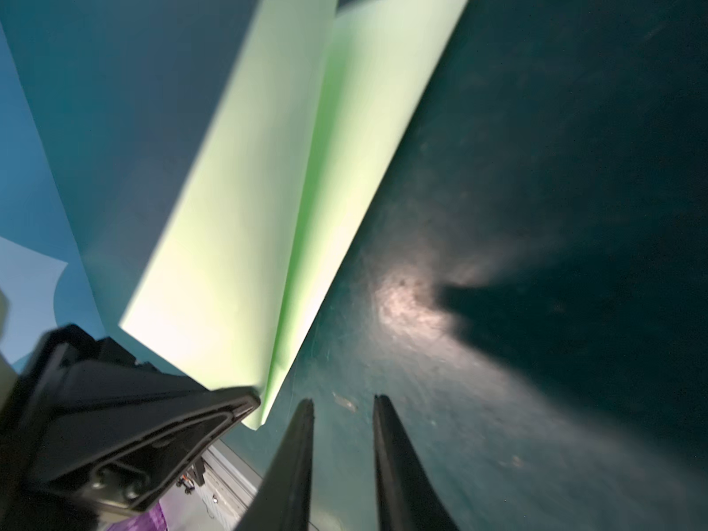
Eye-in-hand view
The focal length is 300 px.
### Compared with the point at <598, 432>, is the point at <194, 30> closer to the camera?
no

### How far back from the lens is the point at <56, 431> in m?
0.109 m

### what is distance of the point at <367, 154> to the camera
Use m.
0.105 m

